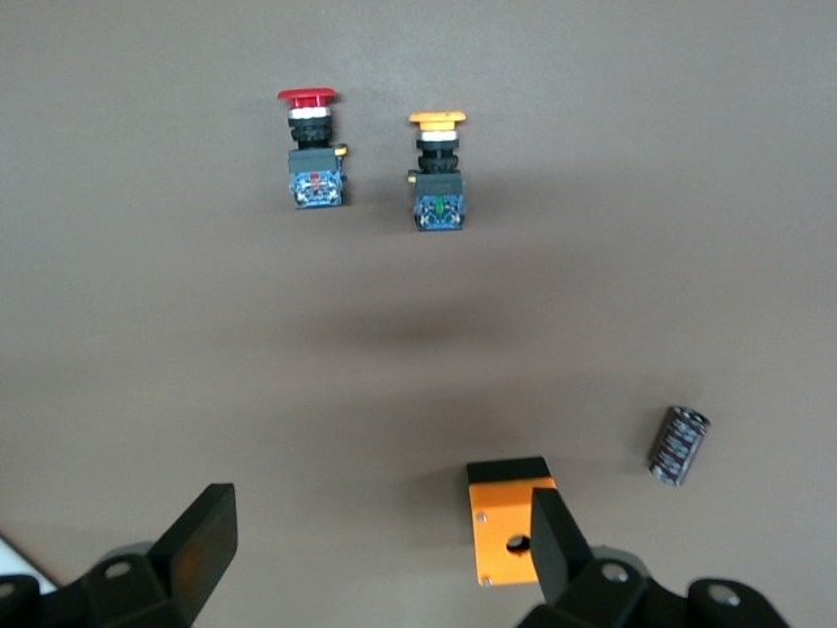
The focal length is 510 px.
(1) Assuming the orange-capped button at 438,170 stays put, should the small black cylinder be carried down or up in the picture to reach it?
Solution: up
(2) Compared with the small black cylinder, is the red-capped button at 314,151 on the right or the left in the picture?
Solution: left
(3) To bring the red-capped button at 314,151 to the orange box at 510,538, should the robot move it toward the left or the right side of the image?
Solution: right
